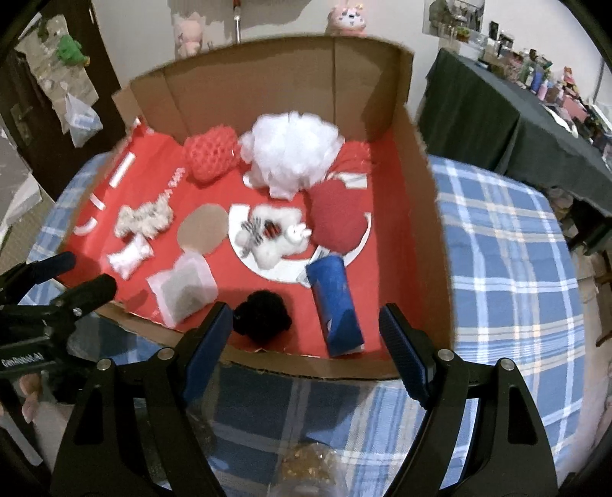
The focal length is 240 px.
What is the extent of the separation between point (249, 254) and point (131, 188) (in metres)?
0.198

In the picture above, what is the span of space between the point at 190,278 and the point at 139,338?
77 mm

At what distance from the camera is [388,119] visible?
0.239m

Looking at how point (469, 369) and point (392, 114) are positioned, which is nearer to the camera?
point (469, 369)

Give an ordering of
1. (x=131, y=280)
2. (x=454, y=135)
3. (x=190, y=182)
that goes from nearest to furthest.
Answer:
(x=131, y=280), (x=190, y=182), (x=454, y=135)

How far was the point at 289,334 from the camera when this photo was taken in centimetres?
16.6

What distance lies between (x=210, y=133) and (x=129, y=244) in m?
0.148

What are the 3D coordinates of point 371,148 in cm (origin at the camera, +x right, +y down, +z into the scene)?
(8.4, -11.7, 26.6)

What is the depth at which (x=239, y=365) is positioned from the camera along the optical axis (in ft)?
0.400

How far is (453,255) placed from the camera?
189mm

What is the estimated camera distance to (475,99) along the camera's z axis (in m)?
0.502

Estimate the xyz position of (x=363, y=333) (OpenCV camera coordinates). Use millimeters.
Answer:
(44, 66, 162)

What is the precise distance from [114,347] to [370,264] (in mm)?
258

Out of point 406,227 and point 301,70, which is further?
point 301,70

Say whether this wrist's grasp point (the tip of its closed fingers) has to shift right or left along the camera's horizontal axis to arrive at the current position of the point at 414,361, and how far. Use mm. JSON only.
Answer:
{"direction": "right", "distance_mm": 38}

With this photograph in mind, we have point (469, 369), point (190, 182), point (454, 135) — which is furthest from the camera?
point (454, 135)

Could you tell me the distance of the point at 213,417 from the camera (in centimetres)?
13.5

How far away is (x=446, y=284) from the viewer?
0.106m

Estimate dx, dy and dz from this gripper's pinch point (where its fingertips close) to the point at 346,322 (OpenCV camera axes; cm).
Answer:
(2.8, 1.7, 2.4)

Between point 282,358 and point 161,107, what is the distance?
1.122 feet

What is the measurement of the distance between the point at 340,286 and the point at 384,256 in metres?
0.052

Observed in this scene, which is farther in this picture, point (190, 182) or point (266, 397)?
point (190, 182)

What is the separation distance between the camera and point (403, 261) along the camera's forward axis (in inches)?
6.81

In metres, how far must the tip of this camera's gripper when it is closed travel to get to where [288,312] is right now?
0.051

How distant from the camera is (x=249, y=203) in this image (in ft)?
0.766

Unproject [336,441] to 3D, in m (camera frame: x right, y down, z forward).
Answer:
(0.023, 0.140, 0.123)

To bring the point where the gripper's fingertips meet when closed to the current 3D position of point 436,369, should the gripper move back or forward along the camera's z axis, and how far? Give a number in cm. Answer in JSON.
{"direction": "back", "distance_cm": 6.5}
